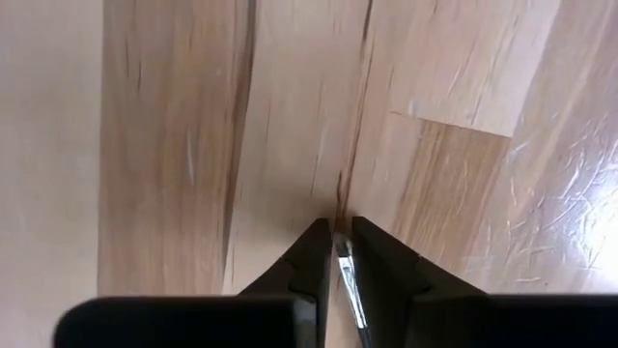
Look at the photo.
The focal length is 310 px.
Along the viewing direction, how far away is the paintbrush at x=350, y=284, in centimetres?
10.1 cm.
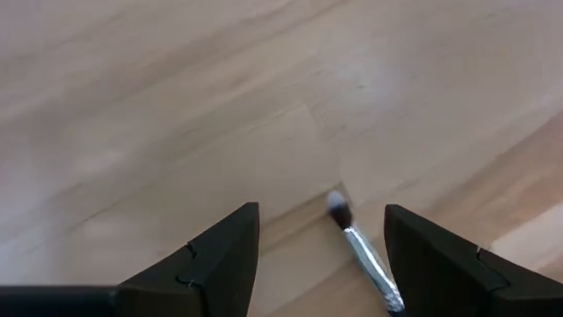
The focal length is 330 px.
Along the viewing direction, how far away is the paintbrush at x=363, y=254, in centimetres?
12.1 cm.
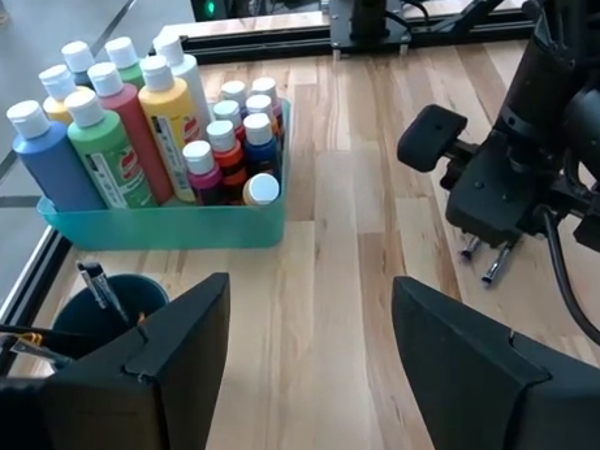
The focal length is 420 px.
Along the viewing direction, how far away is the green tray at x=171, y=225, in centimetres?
41.6 cm.
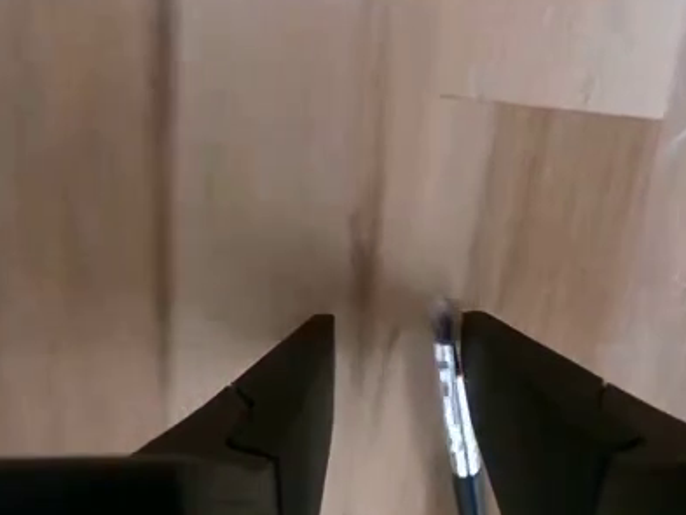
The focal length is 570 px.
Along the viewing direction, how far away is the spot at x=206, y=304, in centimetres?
10.3 cm.
